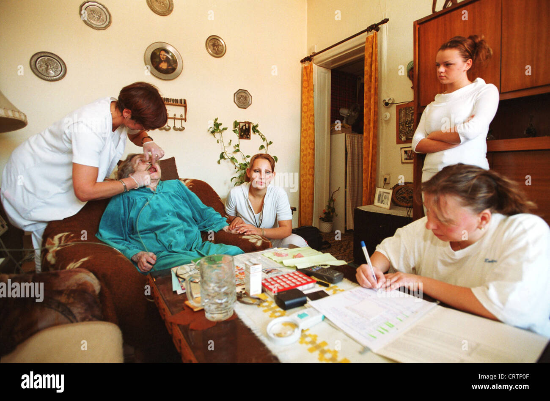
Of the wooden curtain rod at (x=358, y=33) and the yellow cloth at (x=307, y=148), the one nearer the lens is the wooden curtain rod.
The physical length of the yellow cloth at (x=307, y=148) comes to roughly 2.06 m.
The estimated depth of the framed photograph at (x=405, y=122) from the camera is 3.24 m.
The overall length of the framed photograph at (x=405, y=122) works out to 0.39 m.
